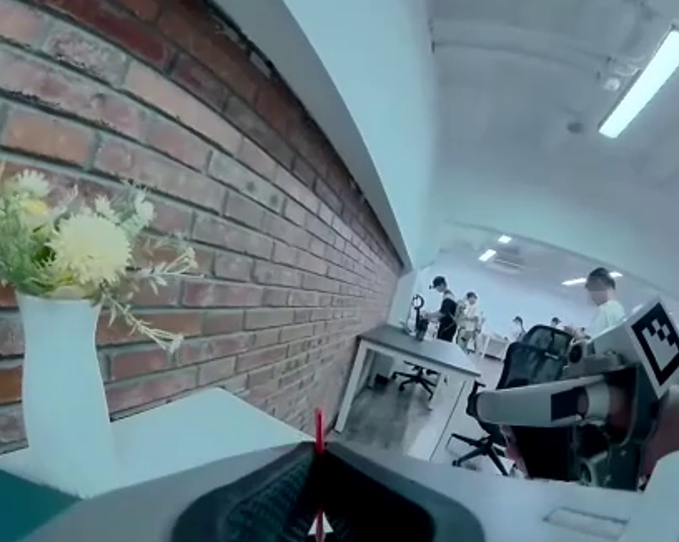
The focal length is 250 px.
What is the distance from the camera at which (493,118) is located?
2.353 metres

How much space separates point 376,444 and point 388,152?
1819 mm

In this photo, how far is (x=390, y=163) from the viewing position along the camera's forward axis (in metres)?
0.953

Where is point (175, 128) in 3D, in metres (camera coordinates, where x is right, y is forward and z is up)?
(-0.241, 0.329, 0.232)

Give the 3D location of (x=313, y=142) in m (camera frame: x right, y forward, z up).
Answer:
(-0.067, 0.701, 0.369)

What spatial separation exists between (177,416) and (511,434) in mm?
490

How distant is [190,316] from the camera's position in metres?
0.413

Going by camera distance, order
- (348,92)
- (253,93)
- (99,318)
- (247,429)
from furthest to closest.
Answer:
(348,92) → (253,93) → (247,429) → (99,318)

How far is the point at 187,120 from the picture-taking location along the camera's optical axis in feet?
1.128

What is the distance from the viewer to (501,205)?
2.558 meters

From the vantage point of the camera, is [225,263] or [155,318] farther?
[225,263]

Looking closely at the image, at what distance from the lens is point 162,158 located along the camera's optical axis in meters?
0.320

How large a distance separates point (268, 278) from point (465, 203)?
2705 mm

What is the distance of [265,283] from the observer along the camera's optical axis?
24.48 inches

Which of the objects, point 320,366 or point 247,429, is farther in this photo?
point 320,366

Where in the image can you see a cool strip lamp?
(646,78)

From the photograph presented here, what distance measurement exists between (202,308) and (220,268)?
88 millimetres

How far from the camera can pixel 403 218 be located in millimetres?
1436
